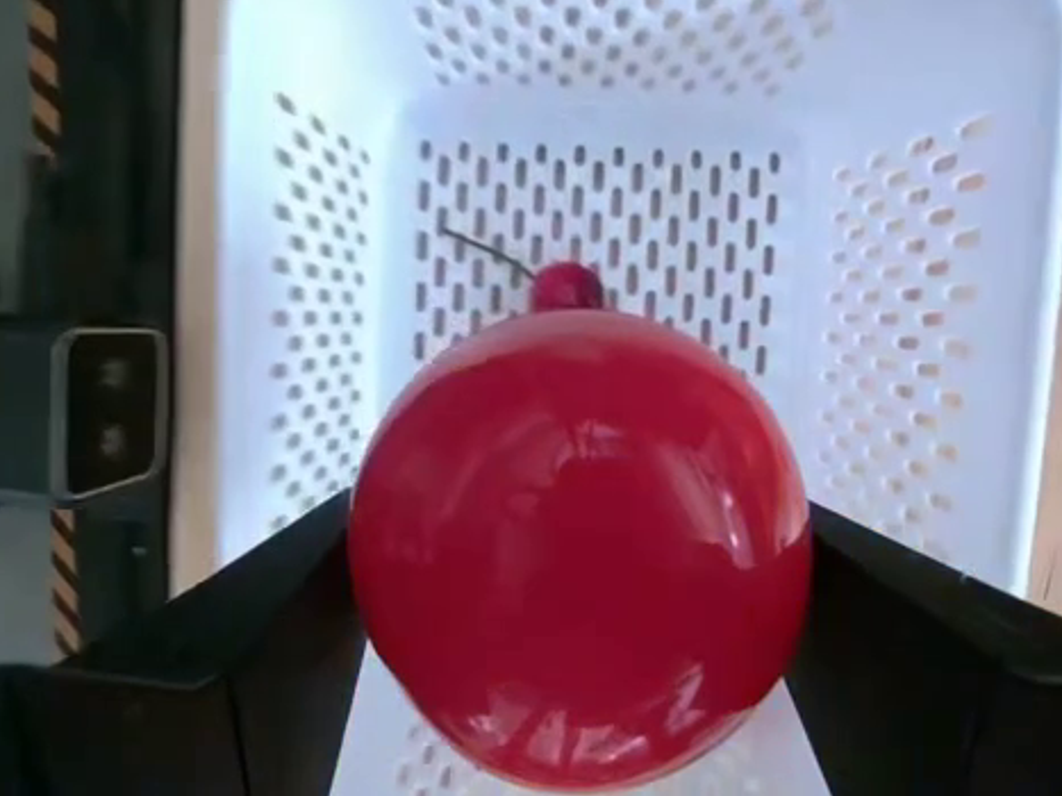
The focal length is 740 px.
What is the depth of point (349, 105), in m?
0.183
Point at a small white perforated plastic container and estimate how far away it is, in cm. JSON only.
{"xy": [783, 144], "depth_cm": 20.8}
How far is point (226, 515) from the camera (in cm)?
13.9
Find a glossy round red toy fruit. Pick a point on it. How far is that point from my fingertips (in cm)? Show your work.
Where the fingertips would meet: pixel (569, 519), depth ≈ 10.9 cm
Glossy round red toy fruit: pixel (565, 280), depth ≈ 20.3 cm
Ahead = object depth − fingertip depth = 20.3 − 10.9 = 9.4 cm
Right of the fingertips ≈ 0.8 cm
Down from the fingertips ≈ -5.0 cm
Total distance = √(ahead² + right² + down²) = √(9.4² + 0.8² + (-5.0)²) = 10.7 cm
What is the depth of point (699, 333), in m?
0.214
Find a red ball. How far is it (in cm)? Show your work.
Location: (581, 535)
Opposite edges: (444, 356), (725, 737)
Apparent size = √((725 − 444)² + (737 − 356)²) = 473 px
True size ≈ 5.2 cm
Distance from the camera = focal length × true size ÷ apparent size = 740 × 5.2 ÷ 473 = 8.1 cm
